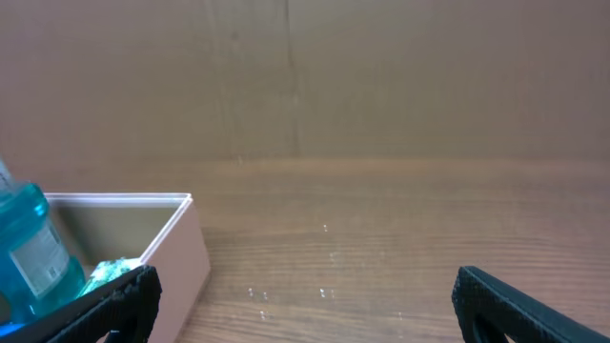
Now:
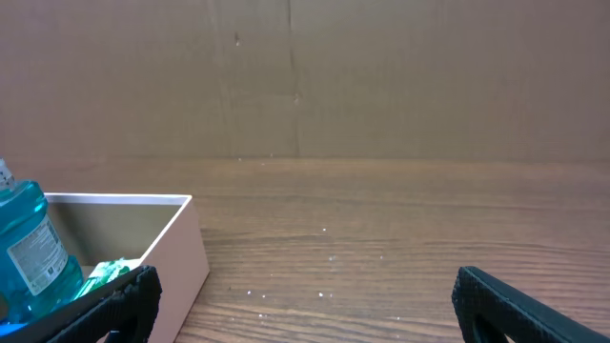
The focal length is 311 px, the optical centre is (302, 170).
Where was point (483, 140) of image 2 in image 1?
[483, 135]
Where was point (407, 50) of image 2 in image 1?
[405, 47]
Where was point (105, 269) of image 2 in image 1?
[106, 268]
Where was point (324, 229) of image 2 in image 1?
[325, 225]
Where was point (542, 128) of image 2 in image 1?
[542, 122]
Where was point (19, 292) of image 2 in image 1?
[21, 292]
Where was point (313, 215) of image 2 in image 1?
[313, 213]
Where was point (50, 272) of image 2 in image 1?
[52, 272]
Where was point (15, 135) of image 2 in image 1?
[15, 139]
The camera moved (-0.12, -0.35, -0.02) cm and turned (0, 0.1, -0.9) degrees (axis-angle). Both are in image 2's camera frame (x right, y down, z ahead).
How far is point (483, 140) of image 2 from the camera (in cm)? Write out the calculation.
In image 1: (483, 135)
Lens distortion: small
Corrected for the turn = (483, 135) rotated by (0, -0.1, 0.9) degrees = (483, 138)
Shift in y = 138 − 140 = -2 px, too small to triangulate
Depth ≈ 56.4 cm
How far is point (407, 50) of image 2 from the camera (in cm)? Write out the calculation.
In image 1: (405, 47)
Lens distortion: small
Corrected for the turn = (405, 47) rotated by (0, -0.1, 0.9) degrees = (406, 49)
Shift in x = 406 − 407 = -1 px, too small to triangulate
Depth ≈ 51.6 cm
